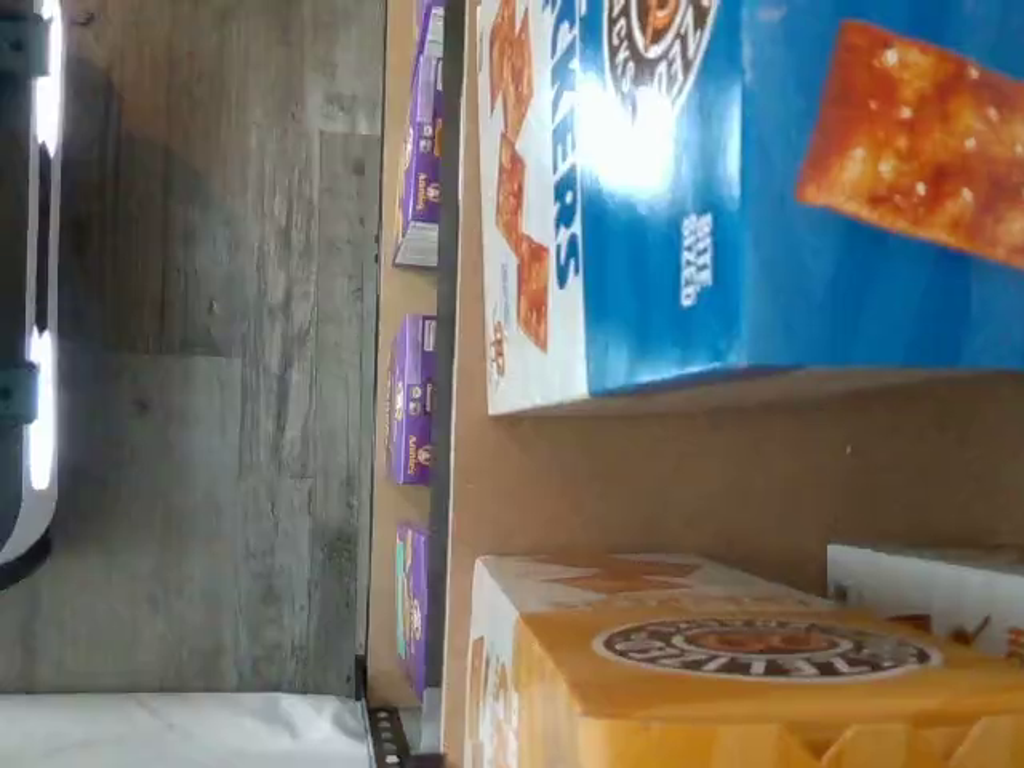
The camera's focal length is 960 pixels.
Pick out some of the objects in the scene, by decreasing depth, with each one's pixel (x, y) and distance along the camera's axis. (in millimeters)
1. white cloth: [148, 730], 922 mm
2. purple box: [412, 543], 845 mm
3. purple box: [420, 199], 791 mm
4. purple box: [412, 364], 780 mm
5. white box: [975, 599], 267 mm
6. blue cracker box: [676, 192], 151 mm

